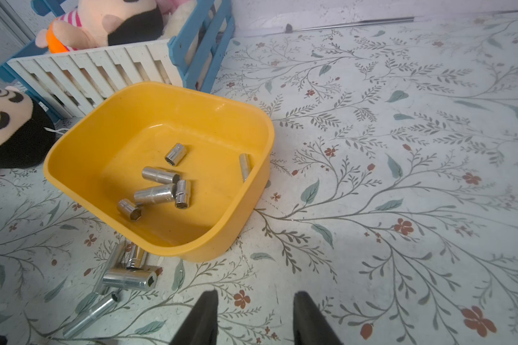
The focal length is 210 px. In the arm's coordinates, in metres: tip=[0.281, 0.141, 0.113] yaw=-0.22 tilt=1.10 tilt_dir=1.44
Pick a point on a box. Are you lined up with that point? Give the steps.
Box: pixel (163, 105)
Going straight down, the gripper lands at: (275, 325)
Gap right in the picture ≈ -0.145 m
Gap up in the picture ≈ 0.249 m
Picture right, in the arm's axes = (cos(yaw), sin(yaw)) = (cos(-0.22), sin(-0.22)) = (0.976, -0.218)
Picture up, in the arm's axes = (-sin(yaw), cos(yaw)) = (0.218, 0.976)
Move = gap right * picture right + gap up * picture up = -0.145 * (0.976, -0.218) + 0.249 * (0.218, 0.976) = (-0.087, 0.275) m
New position = tip + move = (0.281, 0.141) + (-0.087, 0.275) = (0.194, 0.416) m
Length of the move = sqrt((-0.087)^2 + 0.275^2) = 0.288 m
Lined up (within 0.02 m)? 0.288 >= 0.02, so no
